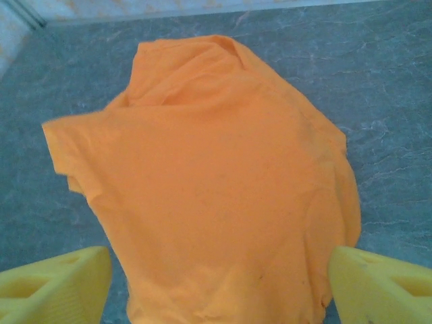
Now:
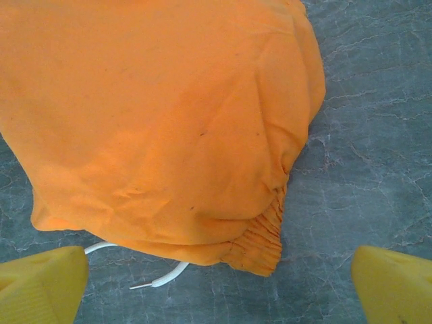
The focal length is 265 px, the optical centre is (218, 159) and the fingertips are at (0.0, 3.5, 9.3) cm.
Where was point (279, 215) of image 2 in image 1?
out of view
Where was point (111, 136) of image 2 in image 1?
[193, 267]
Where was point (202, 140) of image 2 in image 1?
[260, 282]
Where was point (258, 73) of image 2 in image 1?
[304, 231]
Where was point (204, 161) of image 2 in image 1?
[261, 298]
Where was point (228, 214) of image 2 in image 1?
out of view
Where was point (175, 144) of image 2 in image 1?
[240, 284]
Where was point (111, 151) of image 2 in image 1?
[193, 279]
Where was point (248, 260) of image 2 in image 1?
out of view
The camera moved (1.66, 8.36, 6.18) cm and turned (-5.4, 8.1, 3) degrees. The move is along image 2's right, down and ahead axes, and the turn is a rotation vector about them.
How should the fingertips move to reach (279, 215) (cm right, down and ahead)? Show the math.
Match in image 1: out of view, so can't triangulate
Depth by eye ≈ 17.6 cm
Right of the camera = (x - centre x) × depth / focal length = (279 - 218) × 17.6 / 265 = 4.1 cm
Down from the camera = (y - centre y) × depth / focal length = (215 - 159) × 17.6 / 265 = 3.7 cm
Offset = (right, down, depth) - fingertips = (4.1, 3.7, 17.6) - (0.0, 3.5, 9.3) = (4.1, 0.2, 8.3) cm
Between the fingers? no
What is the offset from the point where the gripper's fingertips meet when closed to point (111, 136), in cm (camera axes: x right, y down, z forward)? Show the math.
Match in image 1: (193, 267)
Lens distortion: small
With the camera's turn undone = (193, 267) rotated by (5.4, -8.1, -3) degrees = (161, 243)
Disparity in y = 243 - 136 = 107 px
Pixels from centre = 243 - 159 = 84 px
Depth = (focal length × move down - pixels from centre × move ahead) / disparity = (265 × 8.36 - 84 × 6.18) / 107 = (2215.4 - 519.12) / 107 = 1696.28 / 107 = 15.9 cm
Right of the camera = (x - centre x) × depth / focal length = (111 - 218) × 15.9 / 265 = -6.4 cm
Down from the camera = (y - centre y) × depth / focal length = (136 - 159) × 15.9 / 265 = -1.4 cm
Offset = (right, down, depth) - fingertips = (-6.4, -1.4, 15.9) - (0.0, 3.5, 9.3) = (-6.4, -4.9, 6.6) cm
Between the fingers? no
